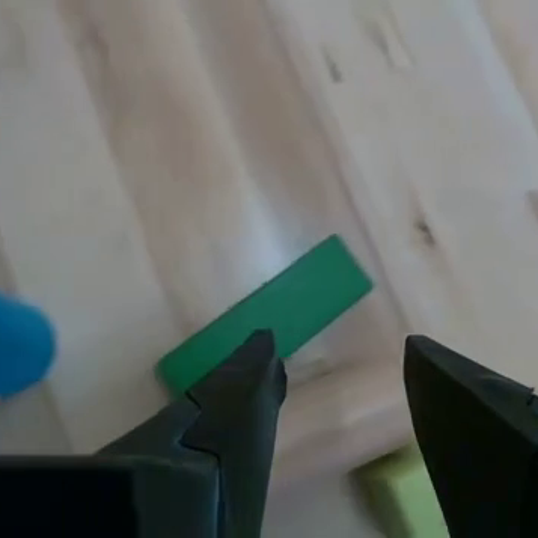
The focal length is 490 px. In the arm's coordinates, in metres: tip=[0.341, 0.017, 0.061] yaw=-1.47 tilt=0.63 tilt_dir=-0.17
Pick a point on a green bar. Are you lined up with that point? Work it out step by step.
Green bar: at (267, 314)
Going straight down, the gripper lands at: (295, 367)
Error right in the image ≈ -0.012 m
Error up in the image ≈ 0.016 m
Image right, in the arm's axes = (cos(yaw), sin(yaw)) = (cos(-1.47), sin(-1.47)) = (0.101, -0.995)
Image up, in the arm's axes = (-sin(yaw), cos(yaw)) = (0.995, 0.101)
Move = error right × image right + error up × image up = -0.012 × (0.101, -0.995) + 0.016 × (0.995, 0.101) = (0.015, 0.014) m
New position = tip + move = (0.341, 0.017) + (0.015, 0.014) = (0.356, 0.031) m
Length of the move = √(0.015² + 0.014²) = 0.021 m
Lined up (within 0.02 m)? 0.021 ≥ 0.02, so no
